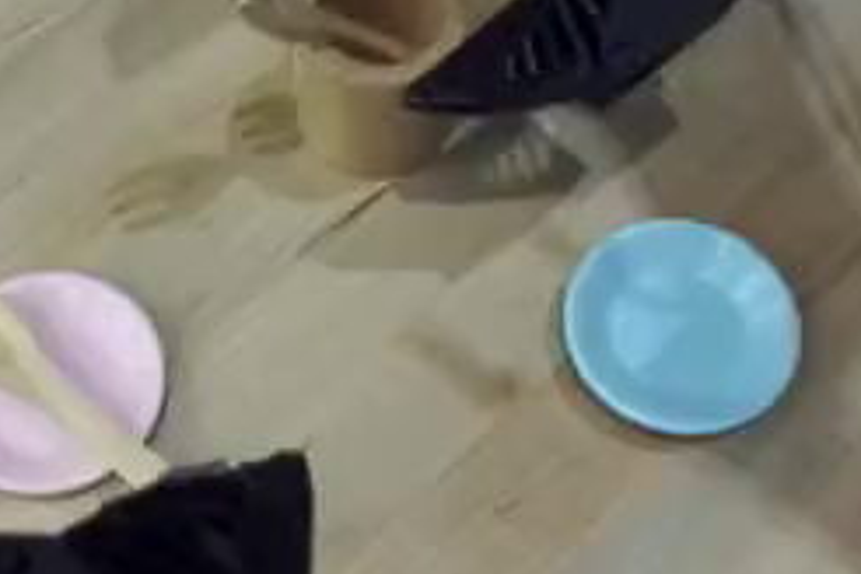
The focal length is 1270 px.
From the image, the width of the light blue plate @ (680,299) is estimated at 7.9 cm.
